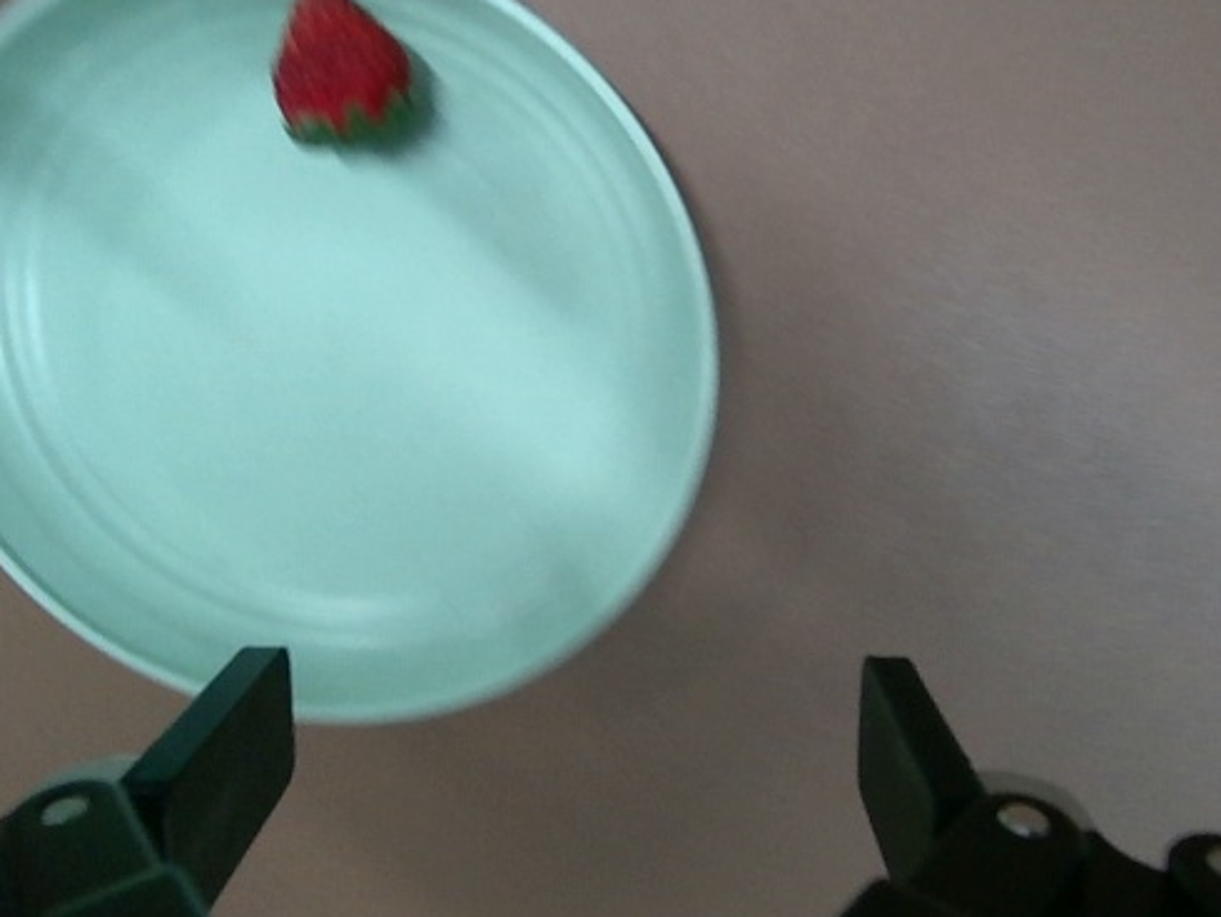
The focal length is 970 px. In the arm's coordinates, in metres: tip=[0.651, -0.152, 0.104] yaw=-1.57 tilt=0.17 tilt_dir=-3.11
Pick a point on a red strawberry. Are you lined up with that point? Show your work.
Red strawberry: at (340, 73)
Spot straight below the gripper: (596, 492)
Offset right in the image ≈ -0.053 m
Offset up in the image ≈ 0.106 m
Image right, in the arm's axes = (cos(yaw), sin(yaw)) = (cos(-1.57), sin(-1.57)) = (0.001, -1.000)
Image up, in the arm's axes = (-sin(yaw), cos(yaw)) = (1.000, 0.001)
Move = offset right × image right + offset up × image up = -0.053 × (0.001, -1.000) + 0.106 × (1.000, 0.001) = (0.106, 0.053) m
New position = tip + move = (0.651, -0.152) + (0.106, 0.053) = (0.757, -0.099) m
Distance to move = √(0.106² + 0.053²) = 0.119 m
Lined up (within 0.02 m)? 0.119 ≥ 0.02, so no
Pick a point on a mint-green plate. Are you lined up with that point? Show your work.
Mint-green plate: at (362, 409)
Spot straight below the gripper: (596, 492)
Offset right in the image ≈ -0.062 m
Offset up in the image ≈ 0.021 m
Image right, in the arm's axes = (cos(yaw), sin(yaw)) = (cos(-1.57), sin(-1.57)) = (0.001, -1.000)
Image up, in the arm's axes = (-sin(yaw), cos(yaw)) = (1.000, 0.001)
Move = offset right × image right + offset up × image up = -0.062 × (0.001, -1.000) + 0.021 × (1.000, 0.001) = (0.021, 0.062) m
New position = tip + move = (0.651, -0.152) + (0.021, 0.062) = (0.672, -0.090) m
Distance to move = √(0.021² + 0.062²) = 0.065 m
Lined up (within 0.02 m)? 0.065 ≥ 0.02, so no
